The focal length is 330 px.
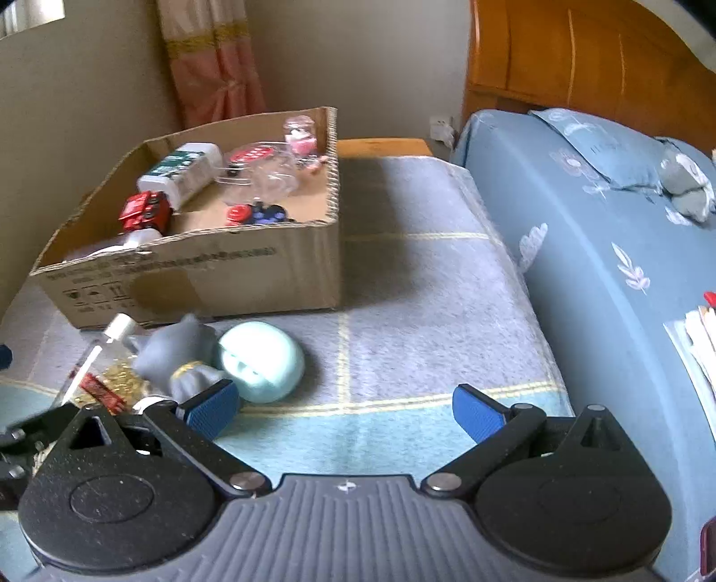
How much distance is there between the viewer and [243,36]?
2.155 feet

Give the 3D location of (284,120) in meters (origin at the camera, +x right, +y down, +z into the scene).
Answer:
(-0.075, -0.218, 0.342)

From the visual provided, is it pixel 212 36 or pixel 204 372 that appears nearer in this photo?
pixel 204 372

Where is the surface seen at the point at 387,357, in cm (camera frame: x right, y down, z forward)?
(2.5, 3.3, 21.4)

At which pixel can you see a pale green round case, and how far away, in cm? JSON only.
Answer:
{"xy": [262, 361], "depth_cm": 19.0}

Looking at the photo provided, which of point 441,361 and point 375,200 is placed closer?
point 441,361

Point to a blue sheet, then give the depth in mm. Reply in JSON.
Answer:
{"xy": [604, 278], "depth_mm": 409}

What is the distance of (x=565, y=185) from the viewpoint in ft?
1.88

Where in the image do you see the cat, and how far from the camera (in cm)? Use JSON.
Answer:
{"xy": [179, 358], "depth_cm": 17.3}

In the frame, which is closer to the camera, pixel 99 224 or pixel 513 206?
pixel 99 224

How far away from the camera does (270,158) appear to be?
0.28 m

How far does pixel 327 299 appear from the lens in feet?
0.73

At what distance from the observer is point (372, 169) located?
14.46 inches

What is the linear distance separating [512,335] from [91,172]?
2.398 ft

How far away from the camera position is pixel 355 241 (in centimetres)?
28.6

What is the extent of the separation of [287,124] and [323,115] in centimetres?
4.4

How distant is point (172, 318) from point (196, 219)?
0.12 metres

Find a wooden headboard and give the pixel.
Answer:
[582,58]

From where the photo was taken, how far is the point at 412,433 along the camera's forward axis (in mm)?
181

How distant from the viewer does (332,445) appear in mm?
178

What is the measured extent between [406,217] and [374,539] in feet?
0.97
